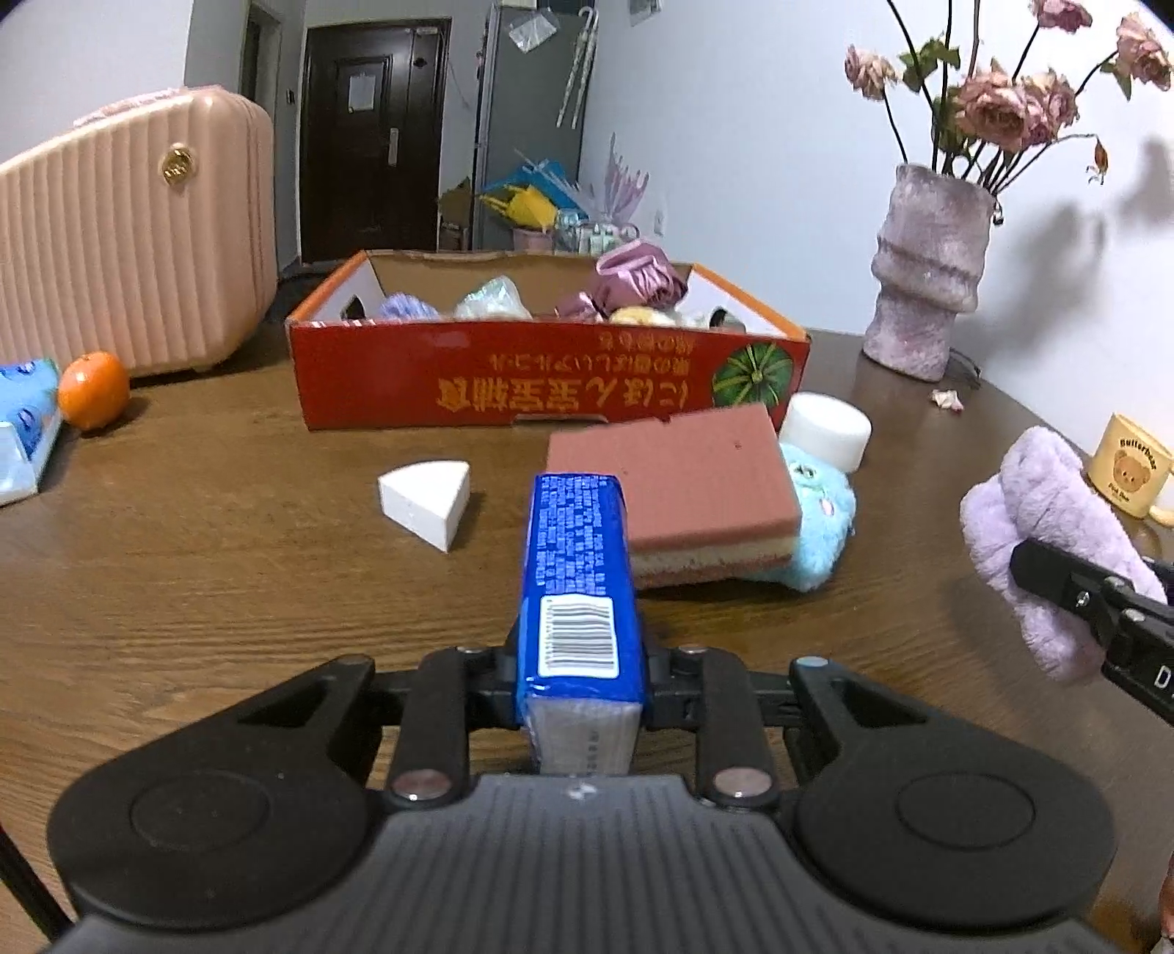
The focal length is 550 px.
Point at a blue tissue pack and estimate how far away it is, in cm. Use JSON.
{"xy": [580, 650], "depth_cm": 10.3}
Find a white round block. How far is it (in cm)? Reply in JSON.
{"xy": [821, 425], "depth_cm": 31.8}
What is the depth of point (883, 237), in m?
0.504
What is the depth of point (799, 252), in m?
1.045
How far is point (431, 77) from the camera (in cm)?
331.7
